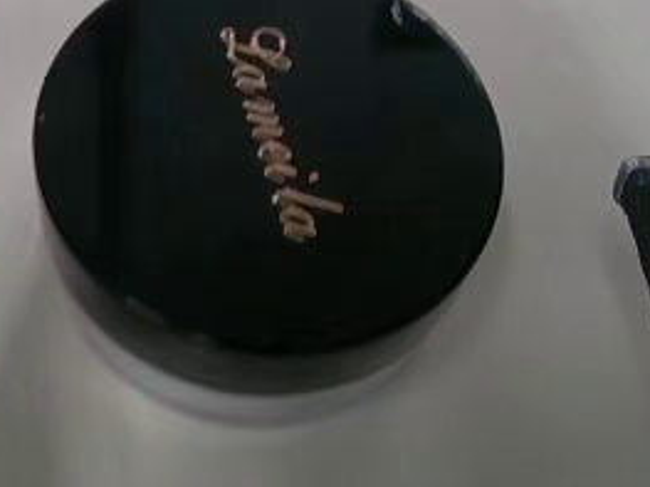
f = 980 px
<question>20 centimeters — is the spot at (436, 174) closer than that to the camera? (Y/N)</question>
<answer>Y.</answer>
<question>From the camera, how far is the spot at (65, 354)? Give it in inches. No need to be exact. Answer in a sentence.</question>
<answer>Along the camera's viewing axis, the spot at (65, 354) is 5 inches out.</answer>
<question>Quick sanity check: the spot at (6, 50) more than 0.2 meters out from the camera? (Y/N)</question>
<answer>N.</answer>
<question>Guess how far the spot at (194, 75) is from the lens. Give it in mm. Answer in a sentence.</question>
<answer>The camera sees the spot at (194, 75) at a depth of 104 millimeters.</answer>
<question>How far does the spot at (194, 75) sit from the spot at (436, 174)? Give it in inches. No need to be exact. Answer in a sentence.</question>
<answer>The 3D distance between the spot at (436, 174) and the spot at (194, 75) comes to 1 inch.</answer>
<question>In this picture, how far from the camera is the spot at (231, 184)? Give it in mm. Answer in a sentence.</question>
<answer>In this image, the depth of the spot at (231, 184) is roughly 100 millimeters.</answer>
